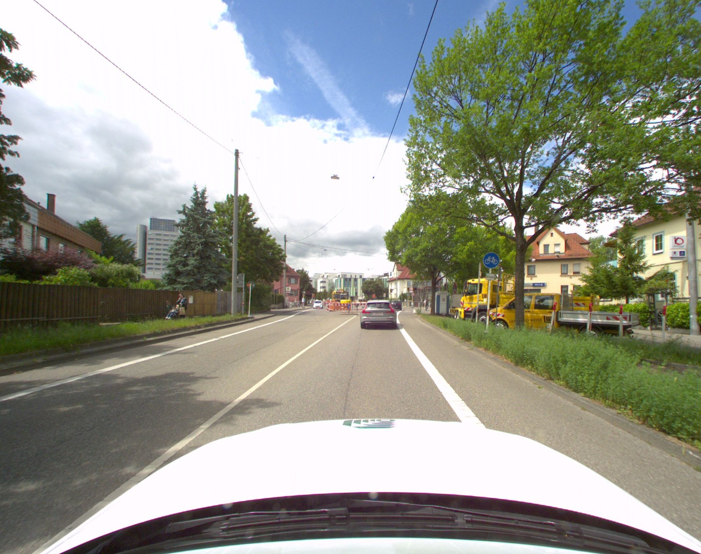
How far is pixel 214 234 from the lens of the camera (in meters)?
27.5

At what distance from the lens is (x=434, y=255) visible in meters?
27.8

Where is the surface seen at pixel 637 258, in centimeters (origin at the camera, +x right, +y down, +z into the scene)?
(1925, -120, 2077)

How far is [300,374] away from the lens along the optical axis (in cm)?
657

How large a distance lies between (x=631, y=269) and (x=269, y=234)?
3541cm

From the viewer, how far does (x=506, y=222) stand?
14106 millimetres

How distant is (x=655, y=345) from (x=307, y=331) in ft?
41.6

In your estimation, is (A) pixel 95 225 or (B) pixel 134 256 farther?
(B) pixel 134 256

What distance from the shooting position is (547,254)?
1732 inches

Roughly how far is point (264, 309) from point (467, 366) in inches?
1309

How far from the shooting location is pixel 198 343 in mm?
11612

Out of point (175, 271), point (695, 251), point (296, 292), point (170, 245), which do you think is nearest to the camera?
point (695, 251)

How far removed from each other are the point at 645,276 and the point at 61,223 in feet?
140

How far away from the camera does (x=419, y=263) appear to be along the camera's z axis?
84.8 ft

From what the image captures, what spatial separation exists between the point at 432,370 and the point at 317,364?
2.65 m

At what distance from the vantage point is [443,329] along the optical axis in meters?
14.1

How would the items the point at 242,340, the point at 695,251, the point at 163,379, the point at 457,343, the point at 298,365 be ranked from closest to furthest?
the point at 163,379 → the point at 298,365 → the point at 457,343 → the point at 242,340 → the point at 695,251

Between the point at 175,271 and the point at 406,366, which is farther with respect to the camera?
the point at 175,271

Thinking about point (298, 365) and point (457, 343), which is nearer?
point (298, 365)

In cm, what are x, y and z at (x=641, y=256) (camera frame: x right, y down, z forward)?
(1899, -128, 2022)

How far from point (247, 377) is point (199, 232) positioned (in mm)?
24424

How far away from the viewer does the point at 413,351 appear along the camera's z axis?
893 cm

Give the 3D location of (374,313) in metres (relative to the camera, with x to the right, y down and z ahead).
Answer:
(1.18, 1.76, 15.43)
